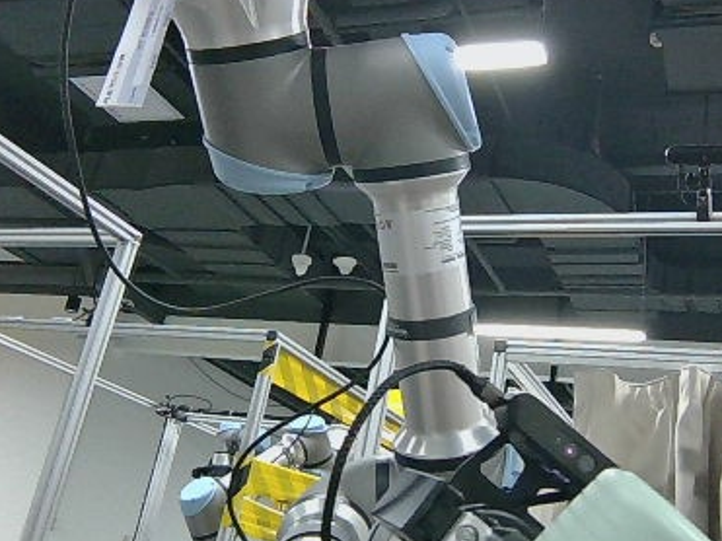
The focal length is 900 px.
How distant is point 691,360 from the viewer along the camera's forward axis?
191.4 cm

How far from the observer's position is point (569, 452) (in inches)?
20.74

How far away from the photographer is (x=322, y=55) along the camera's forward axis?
2.746 ft

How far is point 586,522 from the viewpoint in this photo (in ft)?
1.098

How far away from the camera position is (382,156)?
807 mm

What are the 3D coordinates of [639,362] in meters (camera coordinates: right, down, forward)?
(0.620, 0.206, 1.966)

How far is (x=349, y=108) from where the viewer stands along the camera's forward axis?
31.89 inches

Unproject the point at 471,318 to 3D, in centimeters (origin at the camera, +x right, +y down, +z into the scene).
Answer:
(10.4, 4.5, 83.4)

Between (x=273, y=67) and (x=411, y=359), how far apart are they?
0.959 ft

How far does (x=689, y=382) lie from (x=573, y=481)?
1.470m

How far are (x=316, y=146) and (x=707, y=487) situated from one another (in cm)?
133.9

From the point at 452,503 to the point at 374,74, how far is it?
460 millimetres

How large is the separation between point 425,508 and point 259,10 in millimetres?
504

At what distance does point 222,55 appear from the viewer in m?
0.812

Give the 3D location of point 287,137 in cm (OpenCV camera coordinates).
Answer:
(-6.7, -12.3, 83.4)

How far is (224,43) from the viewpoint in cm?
80.7

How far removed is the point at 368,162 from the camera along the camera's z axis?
81.5 centimetres
